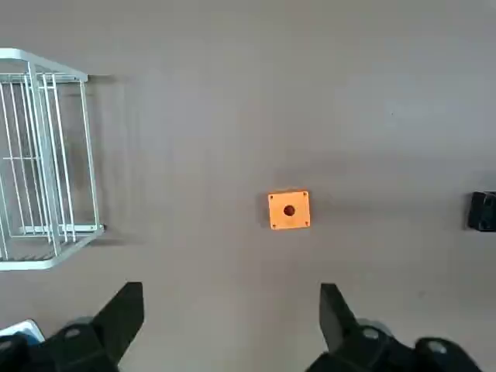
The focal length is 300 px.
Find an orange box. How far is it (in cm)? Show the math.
Position in the image: (290, 205)
Edge pixels: (269, 211), (309, 208)
Apparent span = sqrt((309 - 269)^2 + (211 - 208)^2) = 40 px
Physical span: about 7.8 cm
Depth = focal length * physical span / apparent span = 300 * 7.8 / 40 = 58.5 cm
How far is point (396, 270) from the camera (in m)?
0.645
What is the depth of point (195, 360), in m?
0.682
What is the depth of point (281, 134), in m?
0.594
